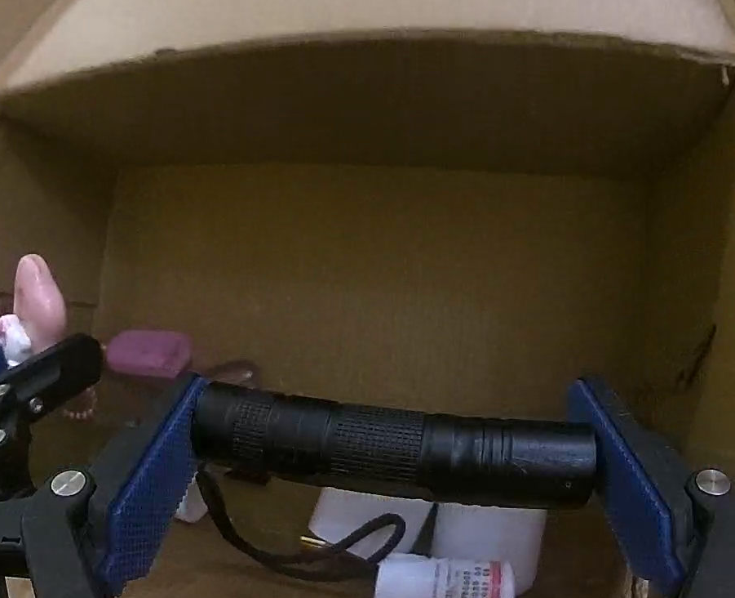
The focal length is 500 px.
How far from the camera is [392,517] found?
17.6 centimetres

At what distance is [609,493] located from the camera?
88 millimetres

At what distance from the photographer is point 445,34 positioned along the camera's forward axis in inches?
3.96

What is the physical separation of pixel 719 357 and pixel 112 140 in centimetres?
24.7

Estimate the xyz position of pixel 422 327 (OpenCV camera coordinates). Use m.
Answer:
(0.022, 0.012, 0.202)

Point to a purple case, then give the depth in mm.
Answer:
(148,352), 221 mm

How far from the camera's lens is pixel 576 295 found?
18.5 centimetres

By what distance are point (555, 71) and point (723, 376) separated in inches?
3.38

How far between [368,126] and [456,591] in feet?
0.531

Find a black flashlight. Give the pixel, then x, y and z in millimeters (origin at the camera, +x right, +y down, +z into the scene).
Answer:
[391, 452], at (5, 31, 97)

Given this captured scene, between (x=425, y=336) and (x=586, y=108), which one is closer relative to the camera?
(x=586, y=108)

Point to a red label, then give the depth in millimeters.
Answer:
(444,582), 151 millimeters

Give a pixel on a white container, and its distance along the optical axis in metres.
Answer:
(486, 536), 0.171 metres

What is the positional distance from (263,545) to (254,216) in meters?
0.153

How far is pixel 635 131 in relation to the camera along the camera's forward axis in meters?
0.131

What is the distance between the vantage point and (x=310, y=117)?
16.0cm

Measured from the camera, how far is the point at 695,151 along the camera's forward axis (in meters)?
0.123

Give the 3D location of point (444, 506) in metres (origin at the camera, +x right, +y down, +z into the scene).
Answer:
(0.028, 0.079, 0.178)

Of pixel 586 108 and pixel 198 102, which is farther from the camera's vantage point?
pixel 198 102

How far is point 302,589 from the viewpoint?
0.175m

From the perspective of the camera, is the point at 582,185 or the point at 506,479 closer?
the point at 506,479
